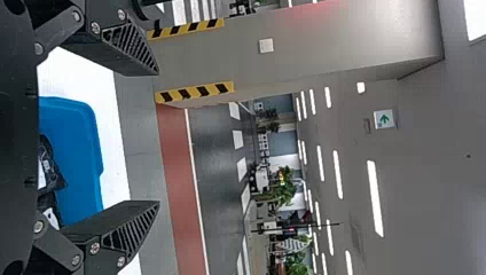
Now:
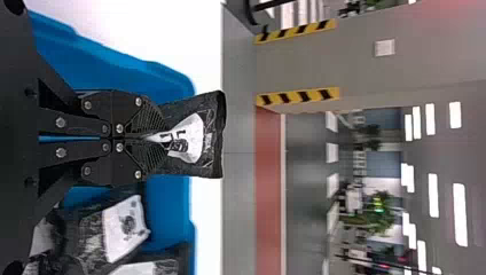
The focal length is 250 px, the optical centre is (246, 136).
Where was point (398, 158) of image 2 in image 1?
[294, 136]
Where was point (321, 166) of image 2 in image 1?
[230, 153]
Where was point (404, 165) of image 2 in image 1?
[298, 142]
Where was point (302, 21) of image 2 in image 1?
[194, 16]
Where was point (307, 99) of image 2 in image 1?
[206, 93]
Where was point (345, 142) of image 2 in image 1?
[249, 128]
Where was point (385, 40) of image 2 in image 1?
[266, 39]
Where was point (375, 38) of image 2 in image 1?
[258, 37]
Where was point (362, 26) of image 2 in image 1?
[247, 26]
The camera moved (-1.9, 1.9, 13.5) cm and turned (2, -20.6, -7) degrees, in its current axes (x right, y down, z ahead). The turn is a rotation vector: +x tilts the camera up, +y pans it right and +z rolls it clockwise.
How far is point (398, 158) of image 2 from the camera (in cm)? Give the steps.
In image 1: (294, 136)
Lens distortion: small
Without the rotation = (294, 136) rotated by (-2, 20.6, 7) degrees = (398, 158)
Parallax in x = 398 - 398 = 0 px, too small to triangulate
Depth by eye ~ 715.5 cm
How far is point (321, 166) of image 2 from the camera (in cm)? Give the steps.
In image 1: (230, 153)
Lens distortion: small
Without the rotation = (230, 153) rotated by (-2, 20.6, 7) degrees = (319, 166)
Parallax in x = 319 - 321 = -2 px, too small to triangulate
Depth by eye ~ 554.7 cm
